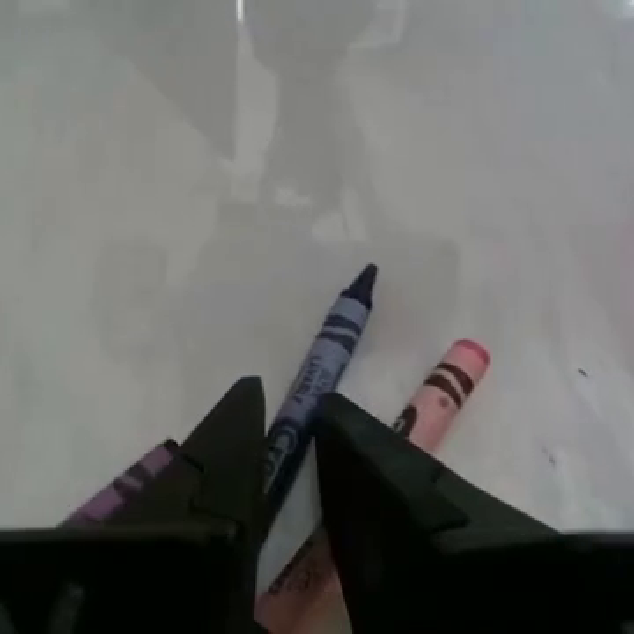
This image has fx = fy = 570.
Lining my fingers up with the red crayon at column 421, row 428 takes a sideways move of 1.0 in to the right.
